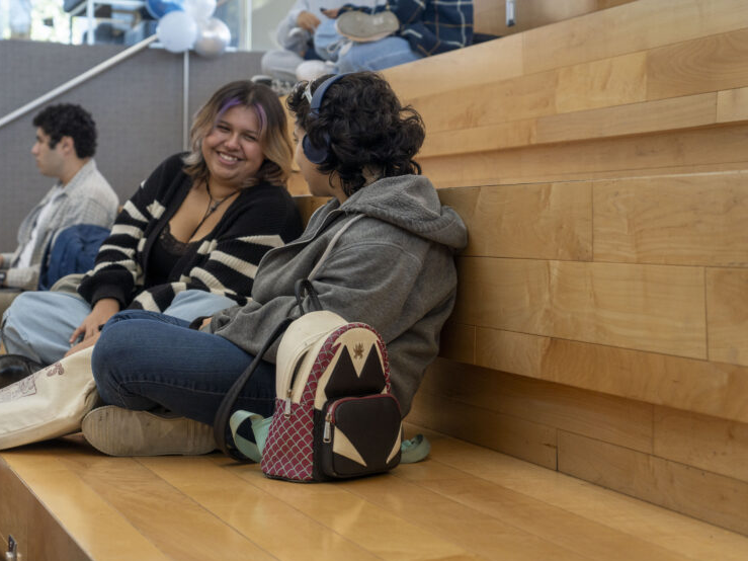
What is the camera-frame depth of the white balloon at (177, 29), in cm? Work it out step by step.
Edge pixels: (155, 31), (198, 31)
Actual span across the view ~ 21.7 cm
Span in the image = 198 - 155 = 43 px
Focal length ~ 1010 px
Depth = focal length * actual span / span in the image = 1010 * 21.7 / 43 = 509.7 cm
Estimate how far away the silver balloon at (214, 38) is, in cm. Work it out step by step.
Edge pixels: (211, 17), (211, 55)
Actual span across the view ~ 19.7 cm
Span in the image = 55 - 17 = 38 px
Depth = focal length * actual span / span in the image = 1010 * 19.7 / 38 = 523.6 cm
